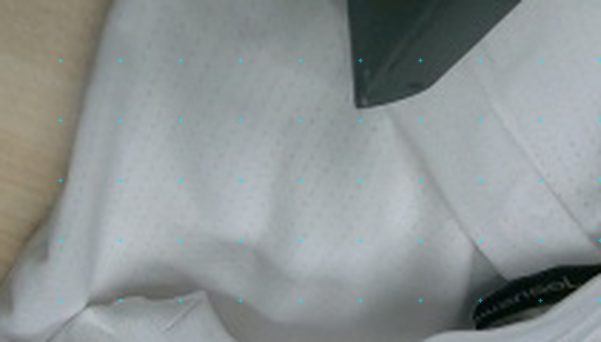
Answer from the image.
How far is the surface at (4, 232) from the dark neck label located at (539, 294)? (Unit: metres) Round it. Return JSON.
{"estimate_m": 0.12}
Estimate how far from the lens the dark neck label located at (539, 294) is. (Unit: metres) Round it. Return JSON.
{"estimate_m": 0.15}
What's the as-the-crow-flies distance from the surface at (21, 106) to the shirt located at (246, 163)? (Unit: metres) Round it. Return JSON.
{"estimate_m": 0.05}
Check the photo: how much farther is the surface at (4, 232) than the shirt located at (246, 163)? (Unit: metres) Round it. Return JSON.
{"estimate_m": 0.02}
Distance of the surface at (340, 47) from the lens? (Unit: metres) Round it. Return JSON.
{"estimate_m": 0.10}
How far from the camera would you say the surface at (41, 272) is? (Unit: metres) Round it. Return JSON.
{"estimate_m": 0.11}
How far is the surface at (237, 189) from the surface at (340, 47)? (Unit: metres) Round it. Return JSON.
{"estimate_m": 0.03}
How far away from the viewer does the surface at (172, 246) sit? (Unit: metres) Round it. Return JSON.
{"estimate_m": 0.12}
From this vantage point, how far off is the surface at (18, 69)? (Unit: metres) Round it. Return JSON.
{"estimate_m": 0.11}
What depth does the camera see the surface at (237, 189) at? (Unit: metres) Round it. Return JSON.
{"estimate_m": 0.11}
